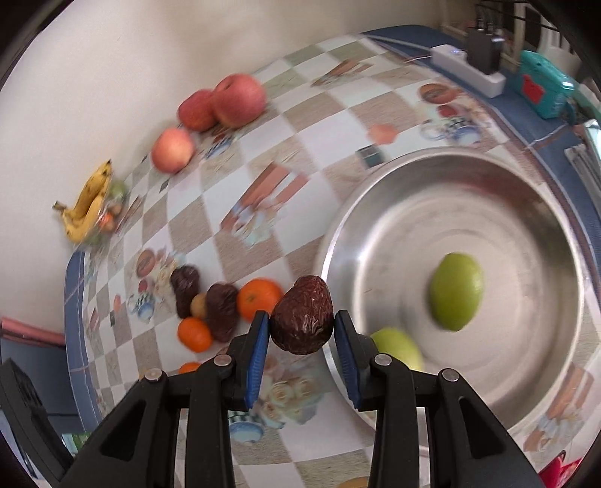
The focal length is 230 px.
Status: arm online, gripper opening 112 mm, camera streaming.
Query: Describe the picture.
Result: A black gripper holds a dark wrinkled fruit above a table with a checked cloth, with various other fruits around and a round metal basin holding two green fruits.
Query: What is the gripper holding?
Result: A dark brown wrinkled fruit
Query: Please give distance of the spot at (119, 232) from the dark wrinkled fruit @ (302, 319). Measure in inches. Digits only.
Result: 16.6
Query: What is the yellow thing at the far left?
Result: It is a small bunch of bananas.
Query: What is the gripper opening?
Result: 112 mm
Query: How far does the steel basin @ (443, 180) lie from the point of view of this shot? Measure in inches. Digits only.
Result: 6.3
